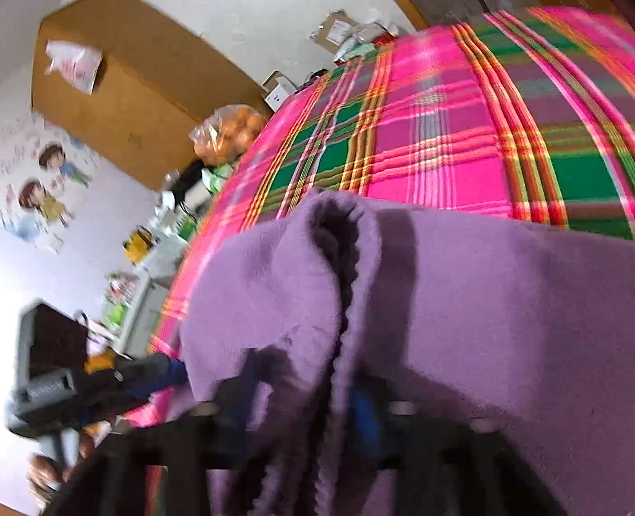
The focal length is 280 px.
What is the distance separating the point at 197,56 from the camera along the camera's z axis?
1106mm

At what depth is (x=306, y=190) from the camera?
23.5 centimetres

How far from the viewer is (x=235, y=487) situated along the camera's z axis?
7.4cm

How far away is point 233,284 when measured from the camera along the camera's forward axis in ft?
0.479

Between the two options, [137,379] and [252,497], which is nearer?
[252,497]

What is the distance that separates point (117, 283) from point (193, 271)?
1.348 metres

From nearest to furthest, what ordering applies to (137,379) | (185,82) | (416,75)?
(137,379), (416,75), (185,82)

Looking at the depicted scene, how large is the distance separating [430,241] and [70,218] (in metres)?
1.897

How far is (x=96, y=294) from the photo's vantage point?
126.1 centimetres

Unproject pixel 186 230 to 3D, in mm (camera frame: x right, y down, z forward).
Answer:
(-453, -102, 894)

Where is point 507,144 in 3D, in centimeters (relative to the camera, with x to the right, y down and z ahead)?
(10.8, -6.7, 12.2)

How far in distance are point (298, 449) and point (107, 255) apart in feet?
5.904

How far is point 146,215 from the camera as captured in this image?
1594mm

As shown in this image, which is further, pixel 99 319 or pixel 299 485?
pixel 99 319

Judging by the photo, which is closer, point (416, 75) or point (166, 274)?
point (416, 75)

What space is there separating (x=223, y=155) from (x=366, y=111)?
34.02 inches

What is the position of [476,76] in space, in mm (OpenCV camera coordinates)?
(134, -155, 168)

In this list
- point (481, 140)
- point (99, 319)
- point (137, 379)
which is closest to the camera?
point (481, 140)

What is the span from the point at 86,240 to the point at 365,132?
176.6 cm

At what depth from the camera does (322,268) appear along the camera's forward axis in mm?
105

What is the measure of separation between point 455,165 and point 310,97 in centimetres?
35.4

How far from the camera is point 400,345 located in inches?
3.94

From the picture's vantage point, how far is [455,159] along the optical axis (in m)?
0.143
